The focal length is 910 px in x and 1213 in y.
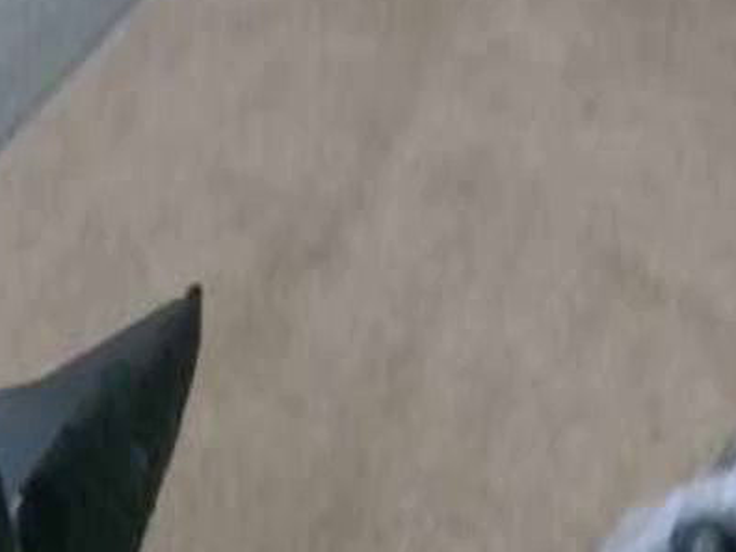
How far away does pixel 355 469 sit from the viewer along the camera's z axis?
542 mm

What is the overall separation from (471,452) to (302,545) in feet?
0.356

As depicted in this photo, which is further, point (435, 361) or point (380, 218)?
point (380, 218)

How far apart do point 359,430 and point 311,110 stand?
295 mm

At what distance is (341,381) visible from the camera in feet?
1.928

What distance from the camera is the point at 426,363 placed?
1.935 feet

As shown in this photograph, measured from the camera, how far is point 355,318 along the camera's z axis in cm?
62.5

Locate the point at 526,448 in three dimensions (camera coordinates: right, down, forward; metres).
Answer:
(0.098, 0.078, 0.535)

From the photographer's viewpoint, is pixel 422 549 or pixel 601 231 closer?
pixel 422 549

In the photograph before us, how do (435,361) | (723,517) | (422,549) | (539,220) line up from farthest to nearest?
(539,220) → (435,361) → (422,549) → (723,517)

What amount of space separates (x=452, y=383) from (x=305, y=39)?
0.385 m

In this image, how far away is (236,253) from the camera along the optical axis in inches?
26.79

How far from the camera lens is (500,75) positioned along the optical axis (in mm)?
808

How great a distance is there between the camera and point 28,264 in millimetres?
694

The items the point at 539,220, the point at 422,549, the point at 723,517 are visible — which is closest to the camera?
the point at 723,517

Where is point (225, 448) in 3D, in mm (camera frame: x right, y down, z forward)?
(-84, 80, 561)

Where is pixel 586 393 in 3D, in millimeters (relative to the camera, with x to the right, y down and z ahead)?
(140, 55, 557)

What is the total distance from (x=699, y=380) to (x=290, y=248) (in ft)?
0.990

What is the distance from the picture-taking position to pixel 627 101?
2.510 feet

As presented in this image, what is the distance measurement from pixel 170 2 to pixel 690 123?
0.522m

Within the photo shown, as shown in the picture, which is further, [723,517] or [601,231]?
[601,231]

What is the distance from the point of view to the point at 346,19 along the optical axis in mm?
894

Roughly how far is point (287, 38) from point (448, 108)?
0.187 meters
